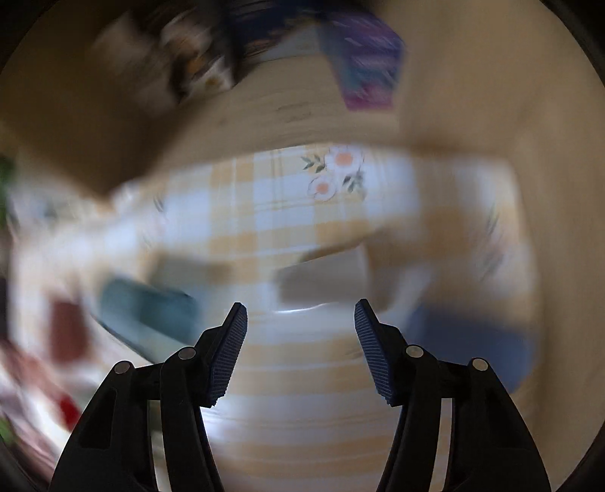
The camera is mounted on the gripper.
please estimate depth for pixel (275, 438)
Roughly is fine. -> Around 16 cm.
Check whether pixel (323, 291) lies at a greater depth than pixel (189, 159). -> Nope.
I want to know how far pixel (384, 215) is from the camera. Roughly is fine. -> Around 20 cm.
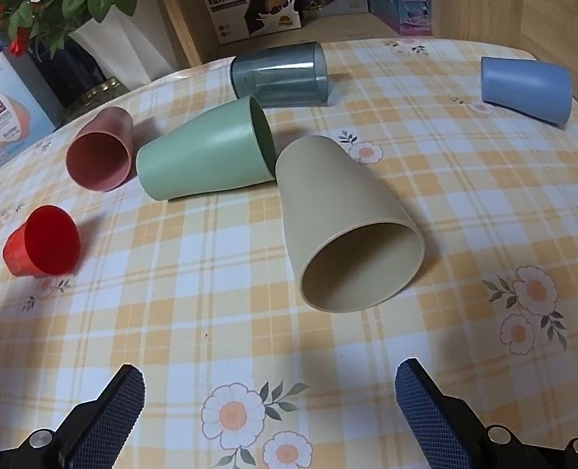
please estimate depth for pixel (527, 372)
Roughly is fine. -> Around 15 cm.
Check whether pixel (325, 116) lies at a greater depth than pixel (515, 350). -> Yep.
I want to know how far pixel (158, 456) is from the camera. Roughly is fine. -> Around 16 cm.
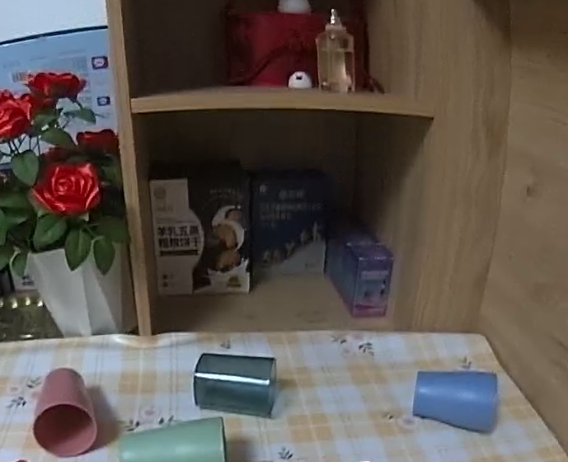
please estimate depth for pixel (315, 381)
Roughly is fine. -> Around 66 cm.
Check whether pixel (69, 150) lies at a greater depth than pixel (222, 89). -> Nope.
I want to know how far pixel (178, 369) is from the camera. Roughly is fine. -> Around 66 cm.
